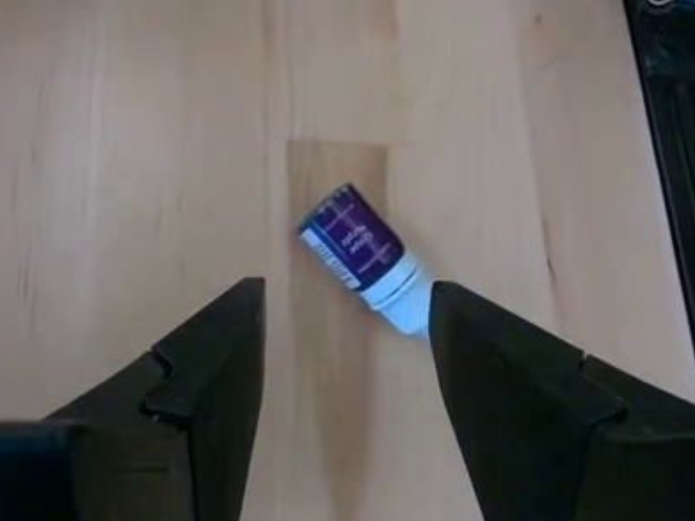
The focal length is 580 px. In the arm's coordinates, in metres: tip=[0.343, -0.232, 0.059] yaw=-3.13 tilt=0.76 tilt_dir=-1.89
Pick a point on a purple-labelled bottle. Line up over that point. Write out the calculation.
Purple-labelled bottle: at (359, 249)
Where the gripper would land: (294, 342)
Gap right in the image ≈ 0.011 m
Gap up in the image ≈ 0.020 m
Image right, in the arm's axes = (cos(yaw), sin(yaw)) = (cos(-3.13), sin(-3.13)) = (-1.000, -0.012)
Image up, in the arm's axes = (-sin(yaw), cos(yaw)) = (0.012, -1.000)
Move = gap right * image right + gap up * image up = 0.011 * (-1.000, -0.012) + 0.020 * (0.012, -1.000) = (-0.011, -0.020) m
New position = tip + move = (0.343, -0.232) + (-0.011, -0.020) = (0.332, -0.252) m
Length of the move = sqrt((-0.011)^2 + (-0.020)^2) = 0.023 m
Already lined up (within 0.02 m)? 0.023 >= 0.02, so no
